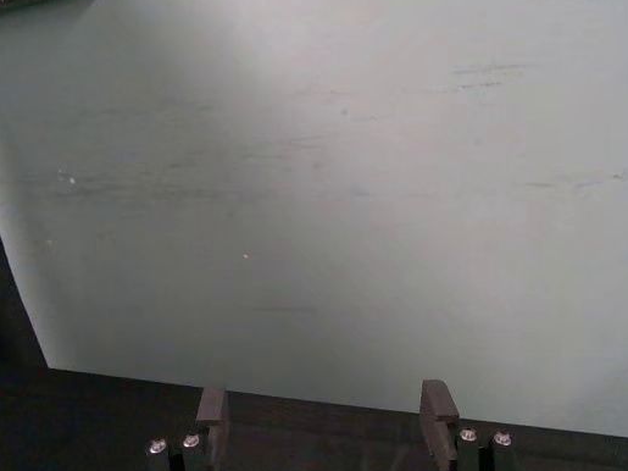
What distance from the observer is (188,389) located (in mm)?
465

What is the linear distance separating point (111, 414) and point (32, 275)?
0.598m

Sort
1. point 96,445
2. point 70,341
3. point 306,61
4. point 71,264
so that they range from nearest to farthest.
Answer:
point 96,445
point 306,61
point 71,264
point 70,341

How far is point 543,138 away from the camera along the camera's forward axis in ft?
1.939

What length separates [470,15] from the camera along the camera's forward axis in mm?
575

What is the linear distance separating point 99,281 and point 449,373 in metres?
0.618

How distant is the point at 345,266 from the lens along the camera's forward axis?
2.332ft

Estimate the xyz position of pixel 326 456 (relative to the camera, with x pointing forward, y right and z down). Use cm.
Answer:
(38.0, 0.9, 17.3)

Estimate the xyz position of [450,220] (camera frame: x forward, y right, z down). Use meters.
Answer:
(0.649, 0.181, -0.021)

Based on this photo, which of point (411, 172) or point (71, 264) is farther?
point (71, 264)

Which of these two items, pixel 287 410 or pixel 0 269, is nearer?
pixel 287 410

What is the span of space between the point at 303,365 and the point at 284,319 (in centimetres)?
8.4

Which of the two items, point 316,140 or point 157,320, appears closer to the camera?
point 316,140

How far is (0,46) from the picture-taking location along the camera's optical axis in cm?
78.4

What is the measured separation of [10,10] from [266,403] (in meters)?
0.770

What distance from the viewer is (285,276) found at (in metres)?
0.744

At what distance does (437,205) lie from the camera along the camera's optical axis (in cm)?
64.9

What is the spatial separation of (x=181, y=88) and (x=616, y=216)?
0.610 m

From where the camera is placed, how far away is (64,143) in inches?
31.44

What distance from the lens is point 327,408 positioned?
0.428m

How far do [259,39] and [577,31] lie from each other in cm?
39.1

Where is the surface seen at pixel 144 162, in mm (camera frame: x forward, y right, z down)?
(761, -274, -118)

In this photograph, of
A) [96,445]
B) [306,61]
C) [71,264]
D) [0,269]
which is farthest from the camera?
[71,264]
